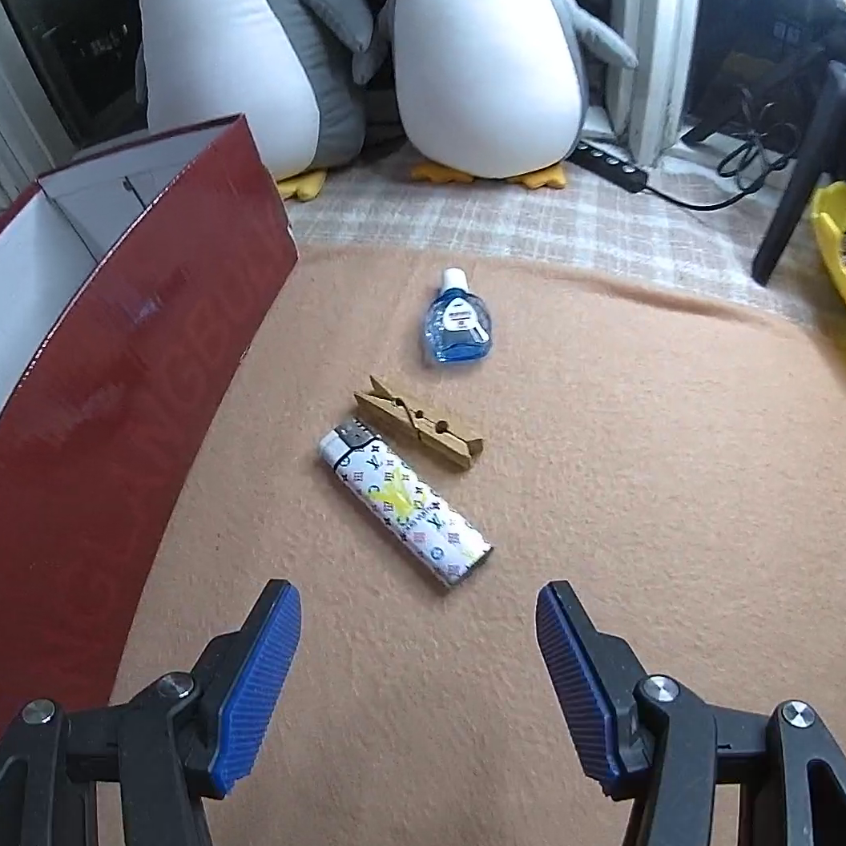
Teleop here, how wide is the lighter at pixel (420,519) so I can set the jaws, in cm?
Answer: 2.1 centimetres
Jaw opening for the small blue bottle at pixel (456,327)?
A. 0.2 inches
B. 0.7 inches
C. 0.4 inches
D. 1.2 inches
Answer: D.
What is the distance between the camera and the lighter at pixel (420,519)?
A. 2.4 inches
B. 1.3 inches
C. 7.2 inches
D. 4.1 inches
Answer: C.
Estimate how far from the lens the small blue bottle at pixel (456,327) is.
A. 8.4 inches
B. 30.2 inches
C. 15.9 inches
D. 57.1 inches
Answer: A.
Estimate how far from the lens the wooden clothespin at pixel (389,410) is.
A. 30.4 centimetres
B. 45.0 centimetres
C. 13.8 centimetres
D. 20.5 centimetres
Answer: D.
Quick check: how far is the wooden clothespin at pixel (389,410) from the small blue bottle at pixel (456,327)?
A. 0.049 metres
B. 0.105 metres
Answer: A.
